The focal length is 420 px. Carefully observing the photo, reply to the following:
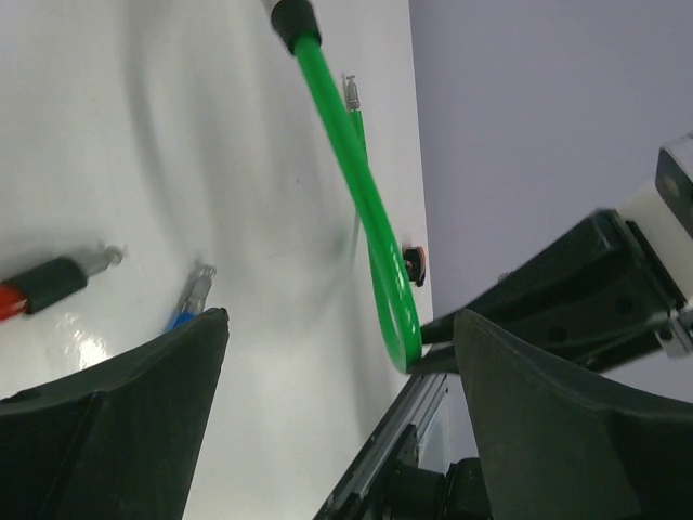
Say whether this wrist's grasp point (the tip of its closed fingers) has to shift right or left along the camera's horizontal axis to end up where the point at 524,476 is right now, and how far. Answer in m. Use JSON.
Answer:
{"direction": "right", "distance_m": 0.043}

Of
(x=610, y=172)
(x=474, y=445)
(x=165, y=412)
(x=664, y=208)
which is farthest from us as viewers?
(x=474, y=445)

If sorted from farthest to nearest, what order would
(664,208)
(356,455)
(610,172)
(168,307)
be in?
(610,172) → (356,455) → (168,307) → (664,208)

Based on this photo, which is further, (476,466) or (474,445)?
(474,445)

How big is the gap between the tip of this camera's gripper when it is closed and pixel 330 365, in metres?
0.27

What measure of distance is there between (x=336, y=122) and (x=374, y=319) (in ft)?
1.12

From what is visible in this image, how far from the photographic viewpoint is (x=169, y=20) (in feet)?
0.79

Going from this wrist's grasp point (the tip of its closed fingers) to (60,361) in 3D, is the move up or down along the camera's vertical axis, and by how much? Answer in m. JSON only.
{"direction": "down", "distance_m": 0.024}

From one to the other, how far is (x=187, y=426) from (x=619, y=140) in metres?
0.69

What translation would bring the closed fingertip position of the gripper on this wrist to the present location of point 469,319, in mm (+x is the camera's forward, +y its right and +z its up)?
(-13, 43, 1)

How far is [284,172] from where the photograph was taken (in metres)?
0.34

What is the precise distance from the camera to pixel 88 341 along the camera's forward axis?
19.8 centimetres

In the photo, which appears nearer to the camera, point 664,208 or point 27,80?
point 27,80

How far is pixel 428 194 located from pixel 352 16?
34.4 centimetres

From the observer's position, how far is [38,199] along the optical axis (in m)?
0.18

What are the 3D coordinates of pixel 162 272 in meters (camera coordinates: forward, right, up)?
(0.236, -0.105, -0.004)

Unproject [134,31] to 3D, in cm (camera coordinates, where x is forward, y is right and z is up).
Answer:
(22.2, -11.5, 12.5)

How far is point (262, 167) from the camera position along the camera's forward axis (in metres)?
0.32

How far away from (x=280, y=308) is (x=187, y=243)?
0.10 metres

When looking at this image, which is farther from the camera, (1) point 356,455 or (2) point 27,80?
(1) point 356,455

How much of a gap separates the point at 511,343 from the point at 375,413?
0.42m

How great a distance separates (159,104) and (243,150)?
0.07m

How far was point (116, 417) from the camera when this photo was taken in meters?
0.08

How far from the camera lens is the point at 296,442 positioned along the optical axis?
0.35m

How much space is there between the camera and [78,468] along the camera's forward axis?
0.07m

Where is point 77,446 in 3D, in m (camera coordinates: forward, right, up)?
(0.068, -0.045, -0.030)

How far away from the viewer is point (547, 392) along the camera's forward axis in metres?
0.08
